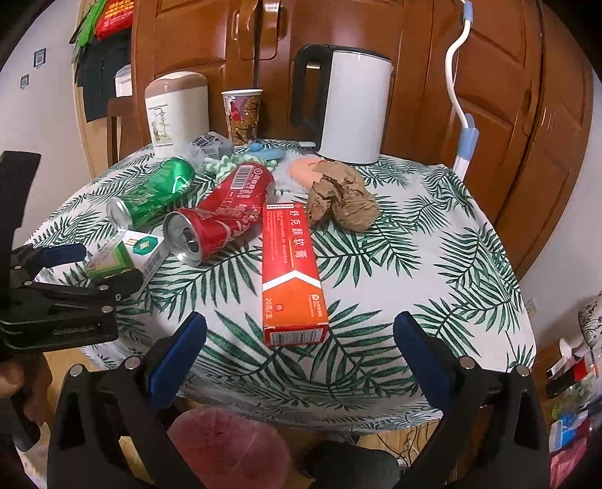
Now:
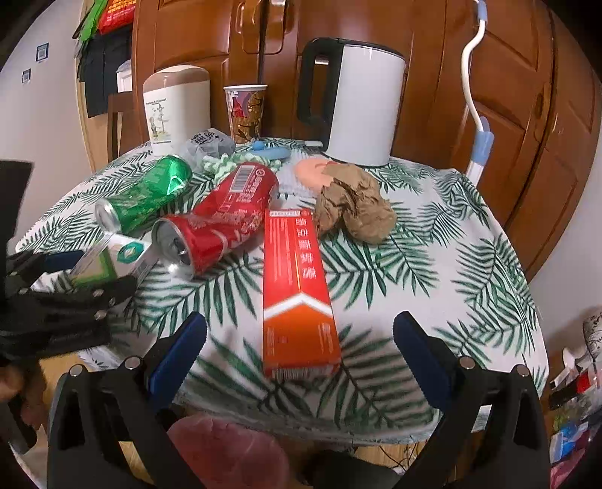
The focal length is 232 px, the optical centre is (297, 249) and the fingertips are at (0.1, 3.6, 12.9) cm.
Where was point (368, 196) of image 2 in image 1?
[353, 190]
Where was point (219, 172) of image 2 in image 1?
[220, 172]
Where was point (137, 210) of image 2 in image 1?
[147, 207]
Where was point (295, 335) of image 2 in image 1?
[289, 304]
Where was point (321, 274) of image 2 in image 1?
[312, 256]
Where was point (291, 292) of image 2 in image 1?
[286, 271]
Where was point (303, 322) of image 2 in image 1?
[295, 293]
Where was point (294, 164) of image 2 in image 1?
[288, 163]
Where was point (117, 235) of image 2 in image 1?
[129, 230]
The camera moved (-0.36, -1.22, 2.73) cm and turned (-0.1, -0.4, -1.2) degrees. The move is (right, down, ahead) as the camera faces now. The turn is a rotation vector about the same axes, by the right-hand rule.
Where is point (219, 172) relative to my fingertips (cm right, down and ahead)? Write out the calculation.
In image 1: (220, 172)
Lens distortion: small
Without the rotation = (220, 172) rotated by (0.1, 0.4, 1.2) degrees = (223, 170)
Disparity in x = 223 − 219 = 4 px, too small to triangulate
Depth ≈ 27.8 cm
Right of the camera ≈ -10.2 cm
Down from the camera ≈ -10.0 cm
From the fingertips = (right, down, depth) − fingertips = (-10.2, -10.0, 27.8) − (0.1, 3.6, 12.9) = (-10.3, -13.6, 14.9) cm
Between the fingers? no
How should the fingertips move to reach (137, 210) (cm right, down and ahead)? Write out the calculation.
In image 1: (147, 207)
Lens distortion: too large to triangulate
Depth ≈ 20.1 cm
Right of the camera ≈ -16.9 cm
Down from the camera ≈ -4.1 cm
From the fingertips = (right, down, depth) − fingertips = (-16.9, -4.1, 20.1) − (0.1, 3.6, 12.9) = (-17.0, -7.7, 7.2) cm
Between the fingers? no
